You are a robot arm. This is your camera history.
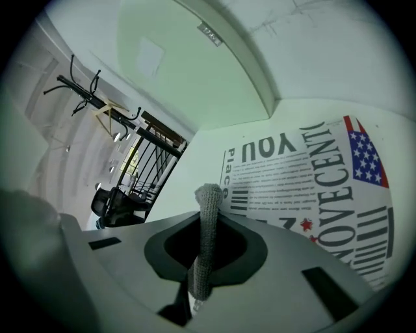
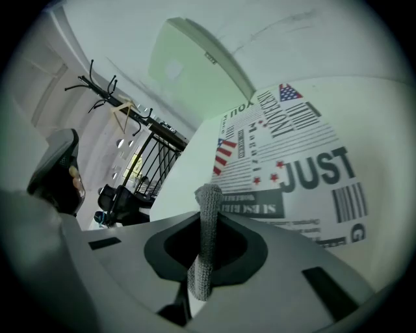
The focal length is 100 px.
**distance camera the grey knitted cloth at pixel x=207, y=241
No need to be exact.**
around 8 cm

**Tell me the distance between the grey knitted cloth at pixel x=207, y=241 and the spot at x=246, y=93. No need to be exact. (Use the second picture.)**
around 34 cm

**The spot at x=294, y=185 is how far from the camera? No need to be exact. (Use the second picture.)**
around 7 cm

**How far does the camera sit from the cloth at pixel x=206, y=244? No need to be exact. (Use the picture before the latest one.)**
around 8 cm

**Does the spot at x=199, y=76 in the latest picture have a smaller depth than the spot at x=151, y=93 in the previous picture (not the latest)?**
yes

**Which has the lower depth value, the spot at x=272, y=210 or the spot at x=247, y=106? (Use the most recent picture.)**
the spot at x=272, y=210

